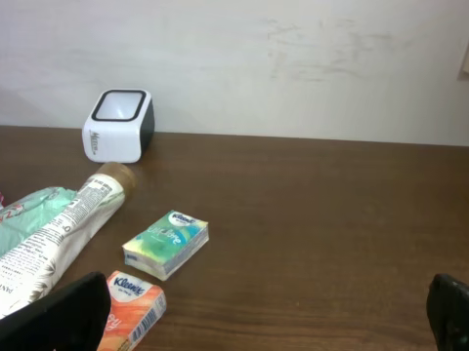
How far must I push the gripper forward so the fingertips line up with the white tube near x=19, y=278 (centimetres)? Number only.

13.1

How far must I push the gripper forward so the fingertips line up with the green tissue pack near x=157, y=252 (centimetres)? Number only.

17.3

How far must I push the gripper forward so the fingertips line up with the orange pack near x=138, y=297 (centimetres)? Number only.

12.4

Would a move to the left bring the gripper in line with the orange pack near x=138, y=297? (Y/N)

Y.

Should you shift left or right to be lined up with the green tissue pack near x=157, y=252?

left

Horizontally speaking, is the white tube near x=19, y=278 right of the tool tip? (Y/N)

N.

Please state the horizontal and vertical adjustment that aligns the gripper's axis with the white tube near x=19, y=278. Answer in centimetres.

left 20.9, down 11.9

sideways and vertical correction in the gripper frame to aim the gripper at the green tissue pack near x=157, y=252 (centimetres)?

left 10.4, down 12.3

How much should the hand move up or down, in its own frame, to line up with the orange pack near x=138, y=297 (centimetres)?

down 13.2

